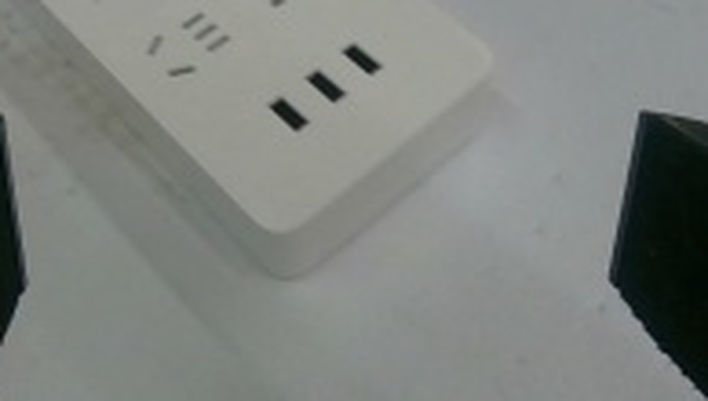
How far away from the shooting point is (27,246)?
0.23 metres

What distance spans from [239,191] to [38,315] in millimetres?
72

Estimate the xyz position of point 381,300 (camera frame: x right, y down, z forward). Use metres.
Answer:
(0.007, 0.028, 0.225)

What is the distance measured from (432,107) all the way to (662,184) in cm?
12.0

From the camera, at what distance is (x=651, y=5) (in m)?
0.28

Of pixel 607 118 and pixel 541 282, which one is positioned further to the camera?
pixel 607 118

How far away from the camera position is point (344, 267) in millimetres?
230

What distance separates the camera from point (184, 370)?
21.4 centimetres

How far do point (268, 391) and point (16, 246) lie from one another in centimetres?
11.4

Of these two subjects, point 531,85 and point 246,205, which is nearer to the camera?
point 246,205

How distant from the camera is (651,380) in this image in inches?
8.45

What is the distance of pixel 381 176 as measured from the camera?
0.718 feet

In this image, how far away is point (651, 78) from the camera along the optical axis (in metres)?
0.26

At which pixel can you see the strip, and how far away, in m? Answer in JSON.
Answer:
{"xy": [202, 5], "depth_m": 0.241}

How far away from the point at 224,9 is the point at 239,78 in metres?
0.03

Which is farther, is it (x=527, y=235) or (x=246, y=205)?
(x=527, y=235)

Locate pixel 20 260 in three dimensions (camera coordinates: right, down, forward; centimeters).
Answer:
(-4.9, 0.9, 11.2)

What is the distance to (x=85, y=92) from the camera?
26.1cm
